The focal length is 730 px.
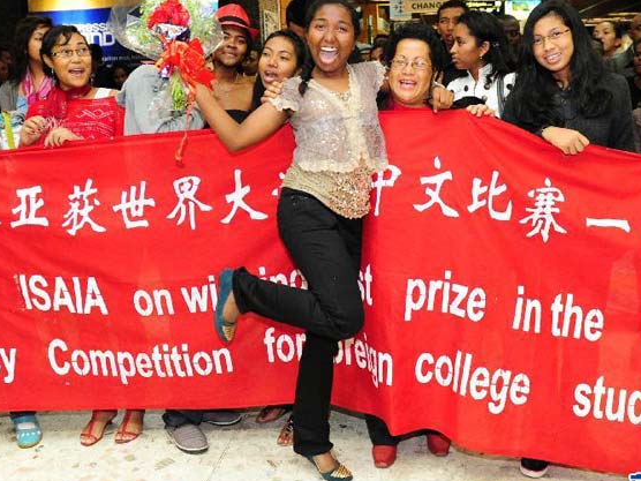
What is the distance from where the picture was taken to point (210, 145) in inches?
121

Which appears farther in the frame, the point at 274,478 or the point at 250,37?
the point at 250,37

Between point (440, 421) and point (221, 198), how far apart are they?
127 centimetres

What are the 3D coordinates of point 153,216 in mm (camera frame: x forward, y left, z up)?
(3117, 700, 102)

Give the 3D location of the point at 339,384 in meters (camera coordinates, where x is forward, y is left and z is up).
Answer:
(3.11, -0.08, -0.61)

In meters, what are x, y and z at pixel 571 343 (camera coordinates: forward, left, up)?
(2.71, -0.93, -0.38)

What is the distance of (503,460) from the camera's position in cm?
294

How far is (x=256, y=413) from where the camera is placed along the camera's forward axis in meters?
3.48

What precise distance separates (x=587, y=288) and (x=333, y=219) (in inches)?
38.4

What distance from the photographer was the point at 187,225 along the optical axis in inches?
122

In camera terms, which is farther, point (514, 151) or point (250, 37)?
point (250, 37)

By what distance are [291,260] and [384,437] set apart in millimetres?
813

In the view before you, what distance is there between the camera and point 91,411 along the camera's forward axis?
3580 mm

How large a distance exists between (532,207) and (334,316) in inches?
33.7

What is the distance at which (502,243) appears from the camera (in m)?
2.77

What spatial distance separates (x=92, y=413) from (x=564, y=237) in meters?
2.22

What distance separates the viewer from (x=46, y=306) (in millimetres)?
3188

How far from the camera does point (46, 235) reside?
10.4 feet

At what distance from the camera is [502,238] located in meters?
2.77

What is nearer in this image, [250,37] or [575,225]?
[575,225]

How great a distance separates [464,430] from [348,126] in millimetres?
1245
